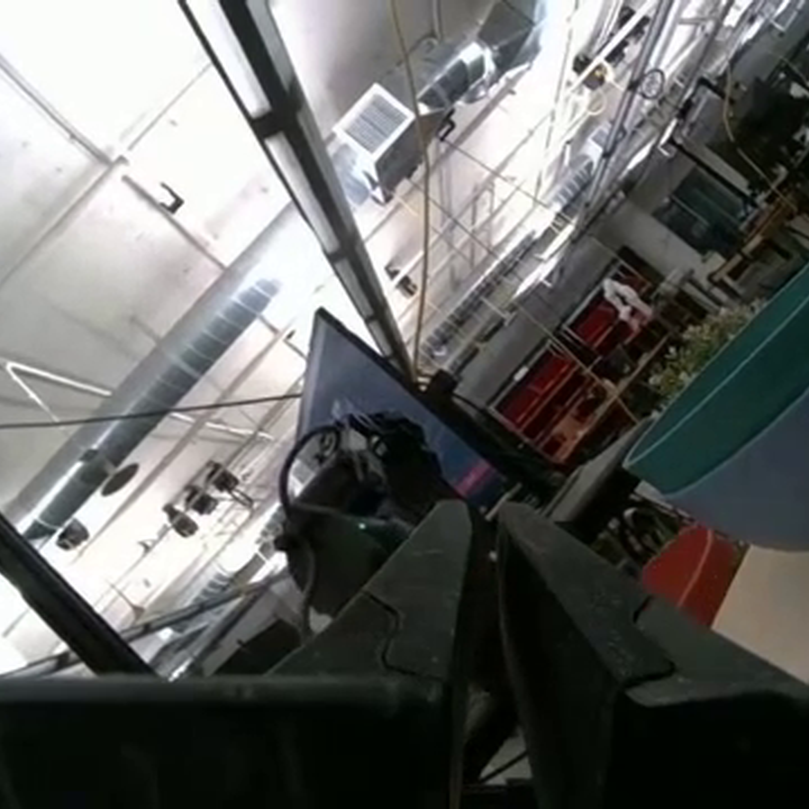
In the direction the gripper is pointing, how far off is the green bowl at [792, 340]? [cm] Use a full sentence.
The forward offset of the green bowl at [792, 340] from the gripper's fingertips along the gripper's pointing direction is 15.2 cm.

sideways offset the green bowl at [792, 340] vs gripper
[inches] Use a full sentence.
Centering the tool tip on the green bowl at [792, 340] calls for a sideways translation of 4.8 in right.

